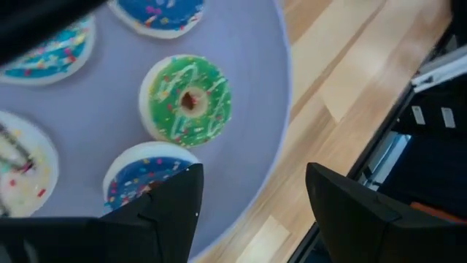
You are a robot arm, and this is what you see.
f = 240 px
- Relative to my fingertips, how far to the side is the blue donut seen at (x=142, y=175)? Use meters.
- 0.052 m left or so.
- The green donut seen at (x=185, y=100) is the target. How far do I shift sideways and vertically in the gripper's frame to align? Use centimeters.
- Shift 3.5 cm left and 3.1 cm up.
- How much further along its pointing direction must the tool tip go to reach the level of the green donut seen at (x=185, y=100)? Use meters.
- Approx. 0.021 m.
